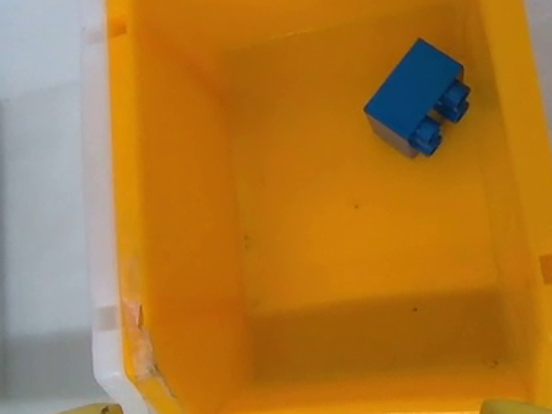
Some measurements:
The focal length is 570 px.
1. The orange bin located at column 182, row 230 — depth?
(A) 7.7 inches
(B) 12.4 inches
A
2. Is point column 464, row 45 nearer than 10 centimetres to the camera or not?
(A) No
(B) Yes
A
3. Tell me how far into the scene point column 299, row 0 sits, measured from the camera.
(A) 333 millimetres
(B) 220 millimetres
B
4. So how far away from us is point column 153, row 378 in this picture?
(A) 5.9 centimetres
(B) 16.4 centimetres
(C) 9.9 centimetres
B
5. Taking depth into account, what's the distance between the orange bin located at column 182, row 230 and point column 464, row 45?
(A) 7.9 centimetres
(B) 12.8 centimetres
B
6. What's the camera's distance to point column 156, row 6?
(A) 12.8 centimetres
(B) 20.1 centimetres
B
